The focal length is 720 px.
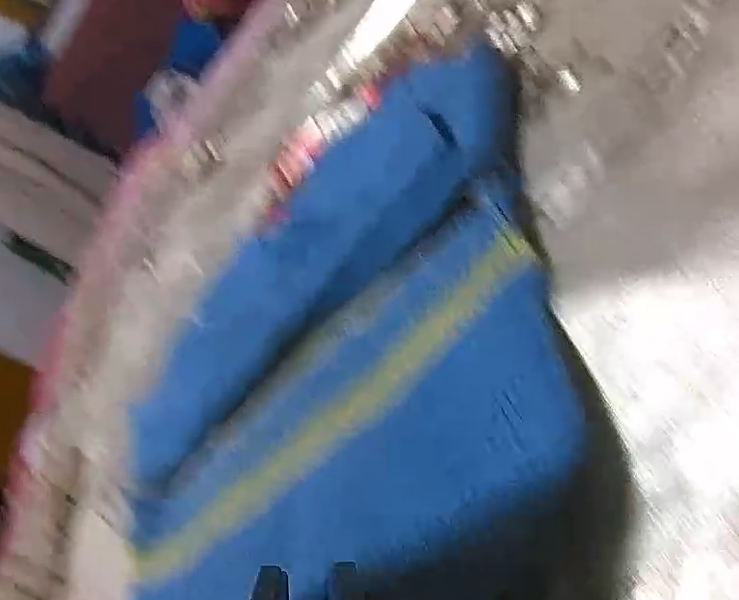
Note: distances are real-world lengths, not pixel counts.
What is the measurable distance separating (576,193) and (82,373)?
83.1 cm

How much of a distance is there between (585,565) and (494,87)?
0.813 feet

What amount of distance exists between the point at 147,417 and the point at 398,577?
32.8 centimetres

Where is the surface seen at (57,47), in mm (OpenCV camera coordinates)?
(-1072, -931, 2274)

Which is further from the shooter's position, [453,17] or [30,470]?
[30,470]

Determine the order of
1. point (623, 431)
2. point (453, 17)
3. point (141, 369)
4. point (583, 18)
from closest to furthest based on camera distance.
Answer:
point (623, 431)
point (583, 18)
point (453, 17)
point (141, 369)

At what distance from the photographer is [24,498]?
37.53 inches

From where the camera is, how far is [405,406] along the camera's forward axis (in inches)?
11.64

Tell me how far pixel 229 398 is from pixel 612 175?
24.9 centimetres

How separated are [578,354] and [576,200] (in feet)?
0.248

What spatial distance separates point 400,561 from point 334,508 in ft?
0.182

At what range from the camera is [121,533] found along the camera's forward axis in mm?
504

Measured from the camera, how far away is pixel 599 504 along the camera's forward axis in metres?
0.207

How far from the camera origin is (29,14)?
7.323 feet

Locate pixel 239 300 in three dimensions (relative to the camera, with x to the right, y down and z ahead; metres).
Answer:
(-0.096, -0.001, 0.527)

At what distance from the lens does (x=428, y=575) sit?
0.237m

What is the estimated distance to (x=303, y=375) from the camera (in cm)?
37.9

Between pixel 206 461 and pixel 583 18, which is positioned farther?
pixel 206 461

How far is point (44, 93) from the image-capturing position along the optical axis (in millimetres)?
2290

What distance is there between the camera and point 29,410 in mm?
1594

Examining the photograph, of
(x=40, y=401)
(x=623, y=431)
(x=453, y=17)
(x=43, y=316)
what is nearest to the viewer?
(x=623, y=431)

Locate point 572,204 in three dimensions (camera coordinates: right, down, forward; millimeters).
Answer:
(84, -41, 287)

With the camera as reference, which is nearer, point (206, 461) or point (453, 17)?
point (206, 461)
